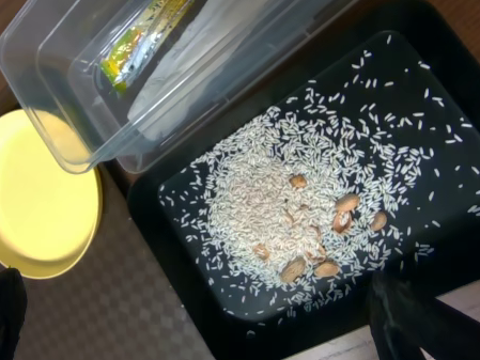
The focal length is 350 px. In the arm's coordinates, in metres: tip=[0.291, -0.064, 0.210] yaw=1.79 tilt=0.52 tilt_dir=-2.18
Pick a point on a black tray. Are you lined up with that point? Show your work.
Black tray: pixel (462, 262)
Spot straight below the gripper: (283, 201)
Offset right in the image ≈ 0.127 m
Offset up in the image ≈ -0.037 m
Image right, in the arm's axes = (cos(yaw), sin(yaw)) = (cos(1.79), sin(1.79)) = (-0.217, 0.976)
Image up, in the arm's axes = (-sin(yaw), cos(yaw)) = (-0.976, -0.217)
Move = offset right × image right + offset up × image up = 0.127 × (-0.217, 0.976) + (-0.037) × (-0.976, -0.217) = (0.009, 0.132) m
New position = tip + move = (0.291, -0.064) + (0.009, 0.132) = (0.300, 0.068) m
Length of the move = √(0.009² + 0.132²) = 0.132 m
Lined up (within 0.02 m)? 0.132 ≥ 0.02, so no
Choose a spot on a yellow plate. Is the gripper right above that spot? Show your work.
Yellow plate: pixel (36, 202)
Spot straight below the gripper: (283, 201)
Offset right in the image ≈ -0.274 m
Offset up in the image ≈ -0.016 m
Image right, in the arm's axes = (cos(yaw), sin(yaw)) = (cos(1.79), sin(1.79)) = (-0.217, 0.976)
Image up, in the arm's axes = (-sin(yaw), cos(yaw)) = (-0.976, -0.217)
Move = offset right × image right + offset up × image up = -0.274 × (-0.217, 0.976) + (-0.016) × (-0.976, -0.217) = (0.075, -0.264) m
New position = tip + move = (0.291, -0.064) + (0.075, -0.264) = (0.366, -0.328) m
Length of the move = √(0.075² + (-0.264)²) = 0.274 m
Lined up (within 0.02 m)? 0.274 ≥ 0.02, so no
